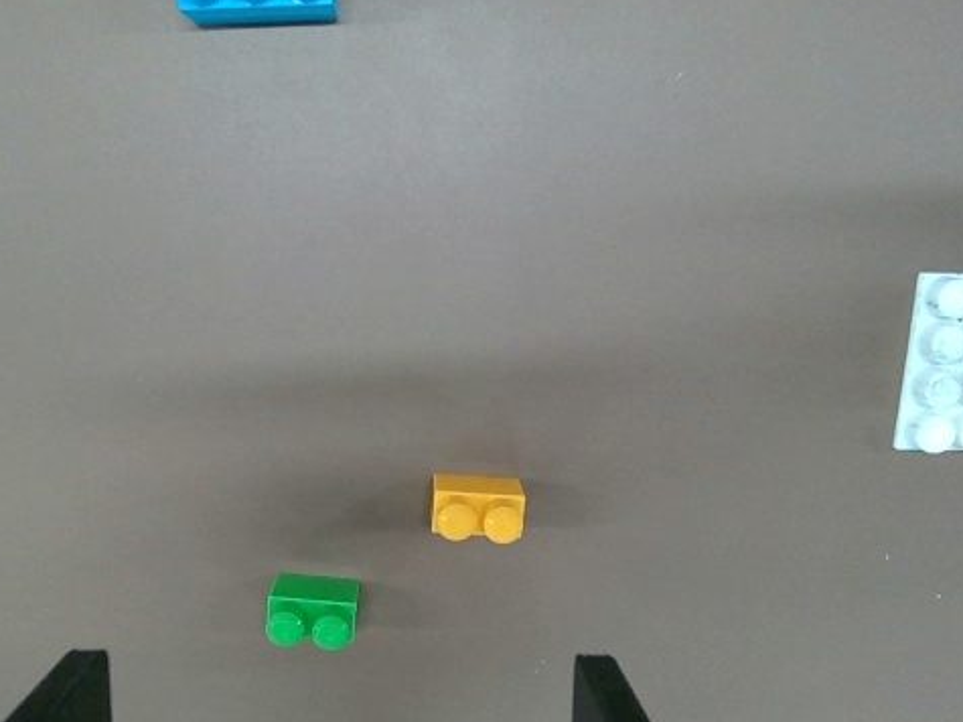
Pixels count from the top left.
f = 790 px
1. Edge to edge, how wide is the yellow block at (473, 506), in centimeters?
4 cm
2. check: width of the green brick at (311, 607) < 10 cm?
Yes
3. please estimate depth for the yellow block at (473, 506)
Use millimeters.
533 mm
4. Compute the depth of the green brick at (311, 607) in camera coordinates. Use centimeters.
55 cm
